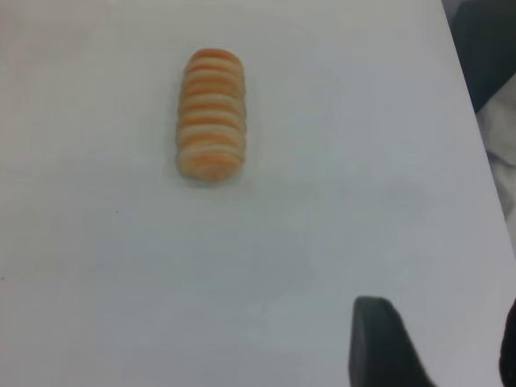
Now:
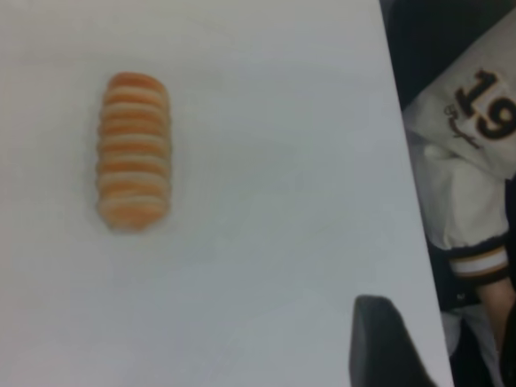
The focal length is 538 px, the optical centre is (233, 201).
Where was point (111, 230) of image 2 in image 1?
[187, 184]
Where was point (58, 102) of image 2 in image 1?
[143, 78]
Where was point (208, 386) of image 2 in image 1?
[280, 328]
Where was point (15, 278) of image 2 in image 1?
[99, 219]
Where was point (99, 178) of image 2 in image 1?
[178, 134]
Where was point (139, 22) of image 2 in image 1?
[217, 17]
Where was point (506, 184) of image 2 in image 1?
out of view
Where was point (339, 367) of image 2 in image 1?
[416, 322]
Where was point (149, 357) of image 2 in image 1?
[221, 296]
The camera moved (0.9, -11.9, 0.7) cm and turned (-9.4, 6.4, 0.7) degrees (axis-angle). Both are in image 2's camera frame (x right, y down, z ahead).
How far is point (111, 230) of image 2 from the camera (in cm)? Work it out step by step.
In image 1: (187, 184)
Lens distortion: small
Corrected for the turn = (187, 184) rotated by (9.4, -6.4, -0.7) degrees = (123, 94)
Disparity in y = 94 − 230 = -136 px
Pixels from centre = 94 − 201 = -107 px
Depth = (focal length × move down − pixels from centre × move ahead) / disparity = (538 × (-11.9) − (-107) × 0.7) / (-136) = (-6402.2 − (-74.9)) / (-136) = -6327.3 / (-136) = 46.5 cm
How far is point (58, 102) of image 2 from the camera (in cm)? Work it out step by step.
In image 1: (143, 78)
Lens distortion: small
Corrected for the turn = (143, 78) rotated by (9.4, -6.4, -0.7) degrees = (71, -23)
Disparity in y = -23 − 102 = -125 px
Pixels from centre = -23 − 201 = -224 px
Depth = (focal length × move down − pixels from centre × move ahead) / disparity = (538 × (-11.9) − (-224) × 0.7) / (-125) = (-6402.2 − (-156.8)) / (-125) = -6245.4 / (-125) = 50.0 cm
